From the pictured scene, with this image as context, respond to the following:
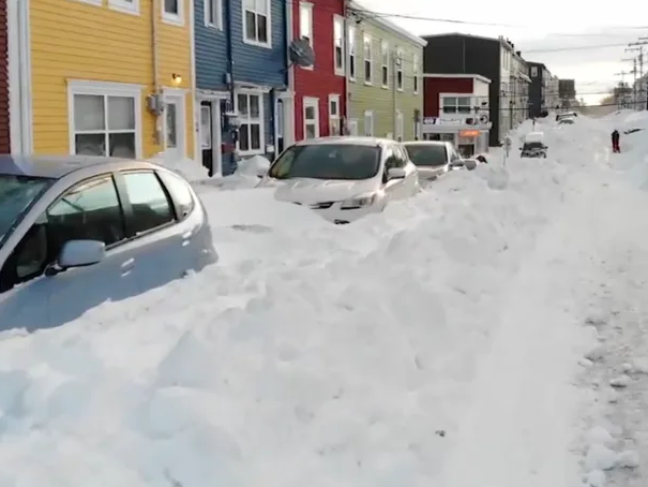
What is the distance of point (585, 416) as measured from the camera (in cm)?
534

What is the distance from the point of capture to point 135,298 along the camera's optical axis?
567cm

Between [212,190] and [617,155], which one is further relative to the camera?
[617,155]

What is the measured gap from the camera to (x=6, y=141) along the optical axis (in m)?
13.8

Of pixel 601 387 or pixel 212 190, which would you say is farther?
pixel 212 190

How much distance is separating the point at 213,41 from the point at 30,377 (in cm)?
1756

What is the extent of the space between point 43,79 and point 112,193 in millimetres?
9510

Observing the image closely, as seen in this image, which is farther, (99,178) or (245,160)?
(245,160)

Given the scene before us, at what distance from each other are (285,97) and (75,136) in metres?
10.5

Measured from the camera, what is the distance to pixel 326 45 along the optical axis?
28394 millimetres

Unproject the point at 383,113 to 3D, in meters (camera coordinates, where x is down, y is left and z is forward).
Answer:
(-5.25, -2.42, 35.86)

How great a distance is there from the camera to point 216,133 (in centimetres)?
2127

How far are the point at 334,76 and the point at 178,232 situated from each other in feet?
77.7

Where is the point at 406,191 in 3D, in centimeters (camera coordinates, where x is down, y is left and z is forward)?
(-79, -126, 1356)

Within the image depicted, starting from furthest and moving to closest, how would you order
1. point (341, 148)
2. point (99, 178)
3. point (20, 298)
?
point (341, 148) > point (99, 178) > point (20, 298)

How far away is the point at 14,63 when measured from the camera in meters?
13.9

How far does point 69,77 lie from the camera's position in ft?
49.5

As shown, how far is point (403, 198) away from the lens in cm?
1330

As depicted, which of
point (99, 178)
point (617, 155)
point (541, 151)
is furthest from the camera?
point (617, 155)

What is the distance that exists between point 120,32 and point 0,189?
11902 millimetres

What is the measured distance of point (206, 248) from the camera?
22.6 ft

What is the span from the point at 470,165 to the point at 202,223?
14955 mm

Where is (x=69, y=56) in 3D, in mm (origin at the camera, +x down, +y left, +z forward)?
(-3154, 4300, 15114)
